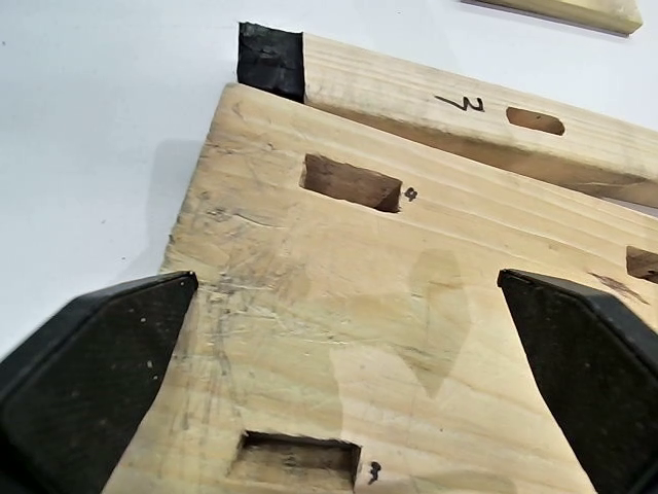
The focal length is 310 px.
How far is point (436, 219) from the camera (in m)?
0.114
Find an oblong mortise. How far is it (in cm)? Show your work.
Pixel: (533, 120)
Edges: (507, 114), (563, 127)
Size in the image = sqrt((563 - 507)^2 + (127 - 114)^2) = 57 px
Physical size: about 2.8 cm
Depth = focal length * physical size / size in the image = 310 * 2.8 / 57 = 15.2 cm
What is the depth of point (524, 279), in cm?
8.6
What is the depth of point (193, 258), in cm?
10.0
